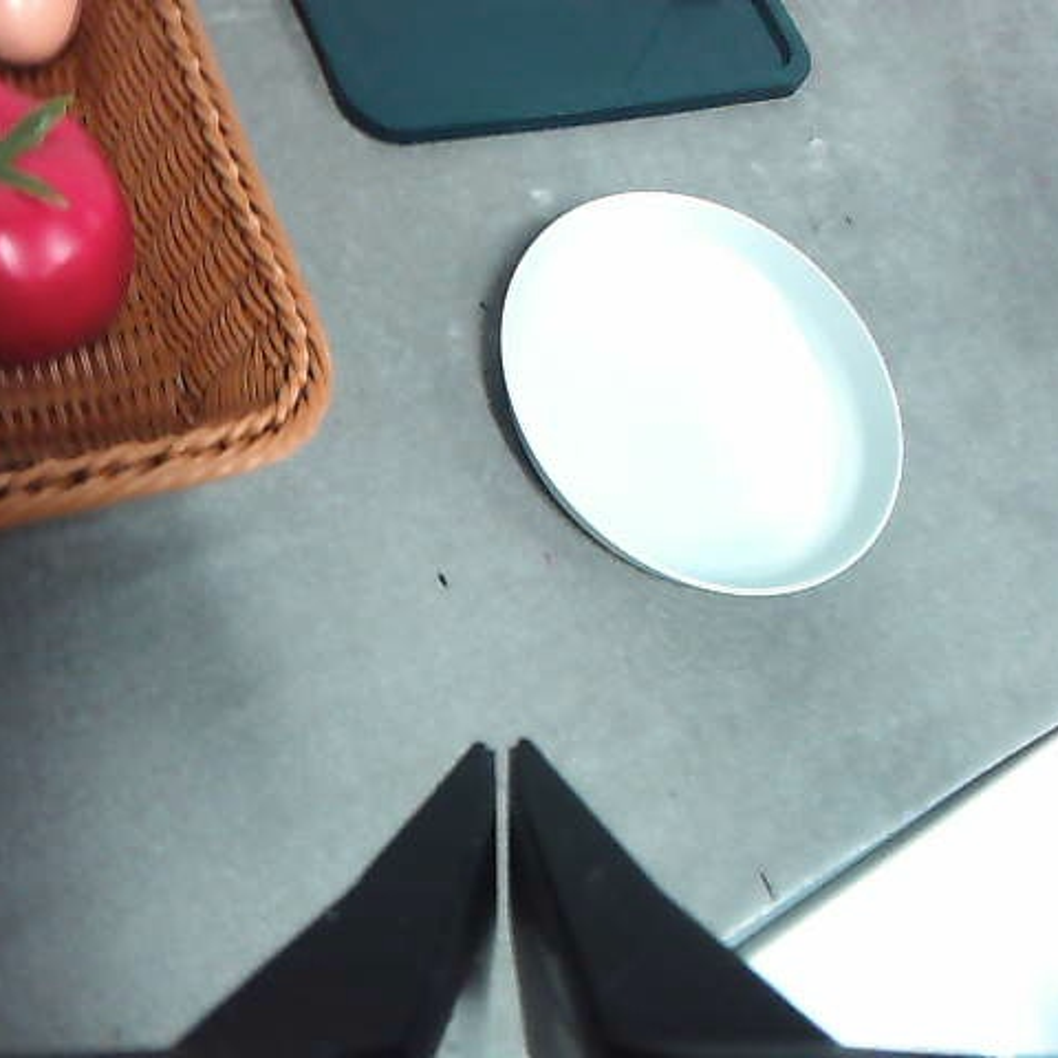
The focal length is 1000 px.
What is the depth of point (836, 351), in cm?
46.0
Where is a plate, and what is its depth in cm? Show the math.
Pixel: (704, 406)
Edges: (540, 235), (861, 556)
Span in pixels = sqrt((861 - 540)^2 + (556 - 235)^2) = 454 px
Actual span ≈ 18.8 cm
Distance = focal length * actual span / span in pixels = 1000 * 18.8 / 454 = 41.4 cm
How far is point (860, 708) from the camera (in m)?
0.405
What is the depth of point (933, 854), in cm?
39.3
